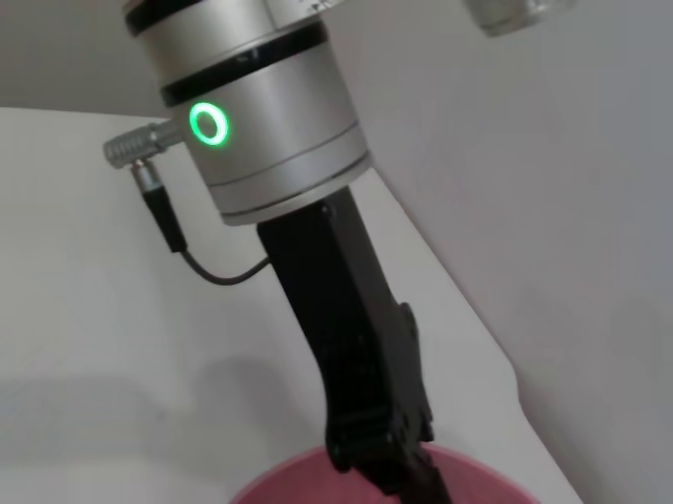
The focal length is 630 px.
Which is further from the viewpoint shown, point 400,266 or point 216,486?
point 400,266

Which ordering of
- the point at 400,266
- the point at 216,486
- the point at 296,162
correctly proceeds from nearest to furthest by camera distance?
the point at 296,162 < the point at 216,486 < the point at 400,266

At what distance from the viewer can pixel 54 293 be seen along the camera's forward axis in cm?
46.6

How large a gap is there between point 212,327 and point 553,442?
29.1 centimetres

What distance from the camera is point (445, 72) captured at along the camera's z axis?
0.61m

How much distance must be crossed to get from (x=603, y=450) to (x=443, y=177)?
281mm

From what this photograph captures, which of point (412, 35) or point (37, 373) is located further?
point (412, 35)

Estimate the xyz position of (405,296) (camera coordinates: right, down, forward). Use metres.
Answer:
(0.057, 0.040, 0.584)

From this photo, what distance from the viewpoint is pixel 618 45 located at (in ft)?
1.47

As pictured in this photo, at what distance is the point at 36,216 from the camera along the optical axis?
511mm

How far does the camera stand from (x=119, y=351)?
451mm

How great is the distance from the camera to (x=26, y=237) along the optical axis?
0.49m

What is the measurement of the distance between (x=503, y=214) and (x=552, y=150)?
0.07 metres

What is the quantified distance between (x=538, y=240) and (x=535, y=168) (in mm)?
59

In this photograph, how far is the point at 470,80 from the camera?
1.908ft

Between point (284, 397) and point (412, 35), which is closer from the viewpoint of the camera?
point (284, 397)

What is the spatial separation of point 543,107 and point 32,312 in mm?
412

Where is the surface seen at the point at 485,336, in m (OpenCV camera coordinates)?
(0.129, 0.076, 0.579)

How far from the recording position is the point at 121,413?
0.42 metres

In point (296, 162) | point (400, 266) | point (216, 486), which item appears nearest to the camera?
point (296, 162)

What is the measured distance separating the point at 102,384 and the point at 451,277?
1.113ft

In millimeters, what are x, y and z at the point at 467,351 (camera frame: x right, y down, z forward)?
(108, 85, 556)

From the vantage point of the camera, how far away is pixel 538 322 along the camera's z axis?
531 millimetres
